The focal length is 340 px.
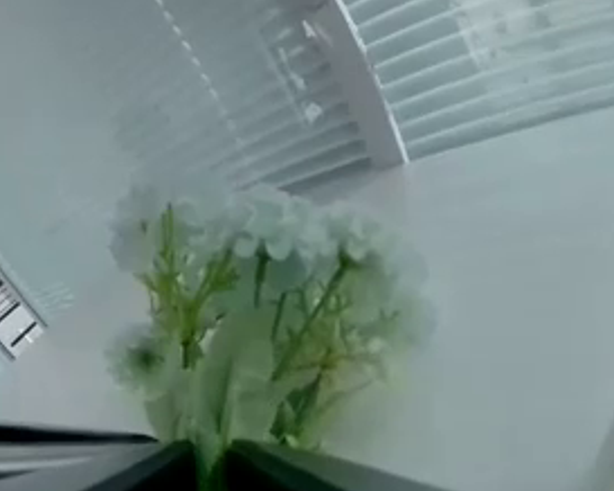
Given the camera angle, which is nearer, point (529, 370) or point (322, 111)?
point (529, 370)

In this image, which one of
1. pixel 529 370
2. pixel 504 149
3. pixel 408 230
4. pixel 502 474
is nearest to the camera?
pixel 502 474

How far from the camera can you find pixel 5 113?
1.558ft

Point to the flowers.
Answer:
(271,298)

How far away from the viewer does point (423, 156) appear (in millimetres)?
375

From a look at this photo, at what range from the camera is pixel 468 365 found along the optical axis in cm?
15.1

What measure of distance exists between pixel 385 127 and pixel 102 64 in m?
0.390

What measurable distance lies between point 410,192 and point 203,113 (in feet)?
0.897

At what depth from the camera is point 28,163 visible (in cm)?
53.0

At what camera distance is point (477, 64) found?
322mm

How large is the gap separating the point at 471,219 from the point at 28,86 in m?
0.667

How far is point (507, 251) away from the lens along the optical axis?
20.1 centimetres

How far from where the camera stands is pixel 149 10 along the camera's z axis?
0.349 m

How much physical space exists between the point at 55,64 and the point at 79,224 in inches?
12.33

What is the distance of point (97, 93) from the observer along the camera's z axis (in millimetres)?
424

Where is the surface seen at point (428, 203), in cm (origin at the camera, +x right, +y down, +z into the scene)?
(10.1, -3.5, 28.5)

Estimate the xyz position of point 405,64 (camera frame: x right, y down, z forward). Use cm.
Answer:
(10.7, -18.6, 33.9)

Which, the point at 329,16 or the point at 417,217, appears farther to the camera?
the point at 329,16
